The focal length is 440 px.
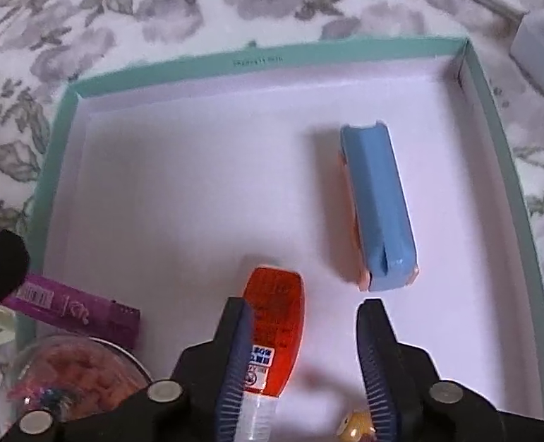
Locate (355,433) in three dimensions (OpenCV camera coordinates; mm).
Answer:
(28, 73, 135)

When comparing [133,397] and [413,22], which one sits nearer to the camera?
[133,397]

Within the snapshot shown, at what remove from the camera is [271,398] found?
0.538 feet

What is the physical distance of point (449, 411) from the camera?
7.0 cm

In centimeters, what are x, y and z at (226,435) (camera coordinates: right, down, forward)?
(-0.9, 4.2, 7.7)

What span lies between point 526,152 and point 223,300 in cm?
17.2

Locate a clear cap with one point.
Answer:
(256, 421)

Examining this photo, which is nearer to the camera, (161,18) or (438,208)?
(438,208)

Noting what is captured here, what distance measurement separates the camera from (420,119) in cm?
21.4

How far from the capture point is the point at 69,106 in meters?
0.23

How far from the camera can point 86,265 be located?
212 millimetres

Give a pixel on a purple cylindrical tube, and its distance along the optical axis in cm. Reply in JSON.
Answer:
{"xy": [74, 306], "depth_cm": 17.5}

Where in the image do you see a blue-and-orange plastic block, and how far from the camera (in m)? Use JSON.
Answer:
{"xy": [377, 207], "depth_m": 0.156}

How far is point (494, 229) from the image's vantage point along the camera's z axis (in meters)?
0.18

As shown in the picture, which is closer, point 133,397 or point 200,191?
point 133,397

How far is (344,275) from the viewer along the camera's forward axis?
190mm

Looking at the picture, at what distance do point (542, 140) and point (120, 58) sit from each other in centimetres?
26.9

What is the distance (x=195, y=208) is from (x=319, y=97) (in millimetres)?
89

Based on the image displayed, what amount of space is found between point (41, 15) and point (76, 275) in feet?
0.82

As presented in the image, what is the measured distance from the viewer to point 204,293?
19.7 cm
